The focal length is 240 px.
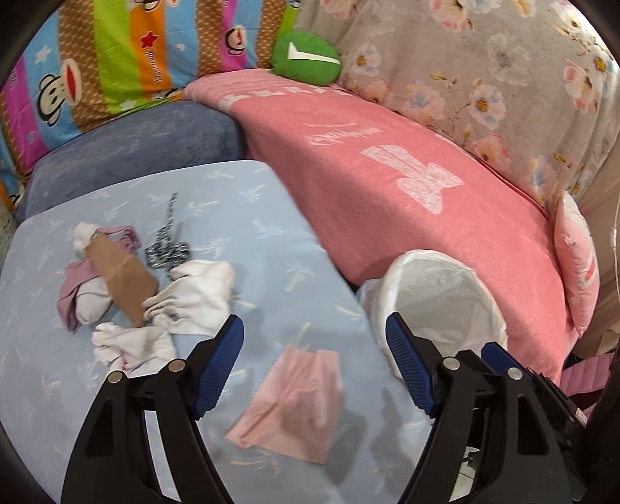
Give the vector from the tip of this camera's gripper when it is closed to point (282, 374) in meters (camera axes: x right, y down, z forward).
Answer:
(-0.032, 0.085, 0.085)

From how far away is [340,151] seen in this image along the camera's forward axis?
0.457 metres

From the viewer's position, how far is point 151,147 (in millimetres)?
465

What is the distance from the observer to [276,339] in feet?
0.786

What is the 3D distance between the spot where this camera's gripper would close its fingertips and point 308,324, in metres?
0.136

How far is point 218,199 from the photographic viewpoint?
1.175ft

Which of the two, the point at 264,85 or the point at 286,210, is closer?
the point at 286,210

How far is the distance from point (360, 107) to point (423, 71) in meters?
0.336

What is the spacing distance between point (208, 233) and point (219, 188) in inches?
4.27

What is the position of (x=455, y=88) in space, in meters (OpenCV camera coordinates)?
(0.541, -0.638, 0.632)

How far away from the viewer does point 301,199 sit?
55.2 centimetres

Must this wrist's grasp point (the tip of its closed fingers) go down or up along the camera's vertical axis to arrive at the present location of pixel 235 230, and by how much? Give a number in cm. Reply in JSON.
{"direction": "up", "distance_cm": 6.9}

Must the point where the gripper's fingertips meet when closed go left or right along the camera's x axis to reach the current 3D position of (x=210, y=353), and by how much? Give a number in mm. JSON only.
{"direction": "left", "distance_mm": 40}

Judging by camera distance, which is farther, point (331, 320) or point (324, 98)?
point (324, 98)

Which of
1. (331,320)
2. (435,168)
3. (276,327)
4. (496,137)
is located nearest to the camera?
(276,327)

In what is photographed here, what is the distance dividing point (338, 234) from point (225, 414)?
41.5 cm

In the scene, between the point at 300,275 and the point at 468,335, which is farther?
the point at 468,335

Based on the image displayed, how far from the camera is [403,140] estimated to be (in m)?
0.618

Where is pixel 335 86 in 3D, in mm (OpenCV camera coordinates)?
(104, -854, 995)

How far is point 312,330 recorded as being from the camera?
0.256 metres

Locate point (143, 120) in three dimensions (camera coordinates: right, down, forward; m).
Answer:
(-0.583, -0.451, 0.554)

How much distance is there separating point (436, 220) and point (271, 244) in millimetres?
289

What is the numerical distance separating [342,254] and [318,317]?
274mm

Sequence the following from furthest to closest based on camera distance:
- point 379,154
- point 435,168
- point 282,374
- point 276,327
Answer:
point 435,168
point 379,154
point 276,327
point 282,374

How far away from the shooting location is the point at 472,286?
1.149 ft

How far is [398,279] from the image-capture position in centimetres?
30.1

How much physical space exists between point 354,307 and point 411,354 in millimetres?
205
